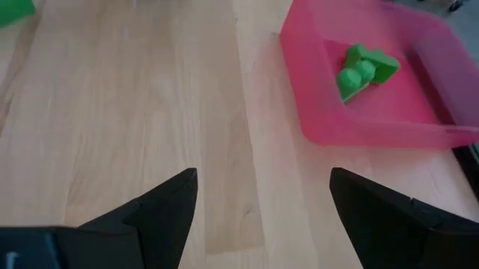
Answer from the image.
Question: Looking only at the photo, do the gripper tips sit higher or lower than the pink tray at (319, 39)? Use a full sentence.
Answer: The gripper tips are lower in the photo.

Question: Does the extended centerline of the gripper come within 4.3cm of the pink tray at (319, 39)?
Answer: no

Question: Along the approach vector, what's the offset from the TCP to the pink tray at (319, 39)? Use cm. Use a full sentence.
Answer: The gripper's remaining advance to be level with the pink tray at (319, 39) is 14.4cm.

